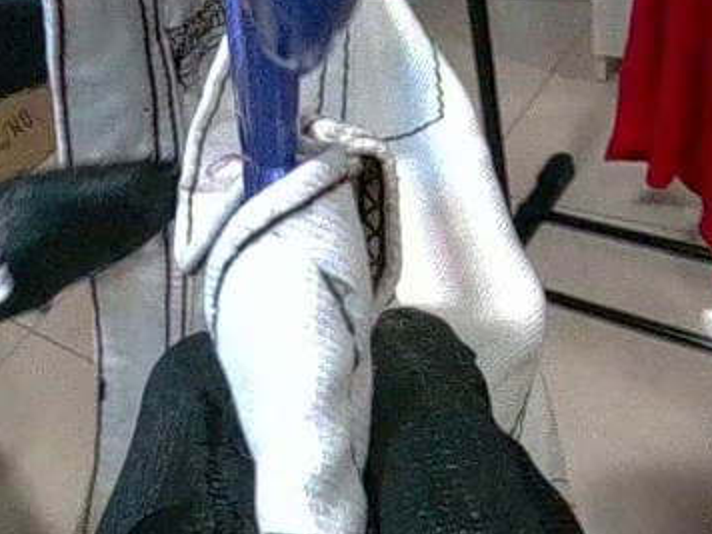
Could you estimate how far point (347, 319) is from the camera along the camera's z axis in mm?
66

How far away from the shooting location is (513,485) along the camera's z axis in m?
0.061

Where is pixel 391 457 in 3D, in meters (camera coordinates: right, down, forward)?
(0.003, 0.015, 0.063)

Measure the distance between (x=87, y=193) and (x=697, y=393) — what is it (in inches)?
38.46

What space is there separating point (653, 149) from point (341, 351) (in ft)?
3.109

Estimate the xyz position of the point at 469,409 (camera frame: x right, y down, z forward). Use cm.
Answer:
(0.9, 1.2, 6.7)

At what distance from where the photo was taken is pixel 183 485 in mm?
60

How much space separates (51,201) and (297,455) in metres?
0.092

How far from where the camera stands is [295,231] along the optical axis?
66 mm

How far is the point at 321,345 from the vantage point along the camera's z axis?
65 mm

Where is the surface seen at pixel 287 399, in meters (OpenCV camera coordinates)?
(-0.006, 0.011, 0.064)

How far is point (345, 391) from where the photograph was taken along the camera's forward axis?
0.064 meters

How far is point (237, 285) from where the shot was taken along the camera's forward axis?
66 millimetres

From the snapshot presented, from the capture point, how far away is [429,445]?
0.206ft

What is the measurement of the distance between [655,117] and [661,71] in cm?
6.1

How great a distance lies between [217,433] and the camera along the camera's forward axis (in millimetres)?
63
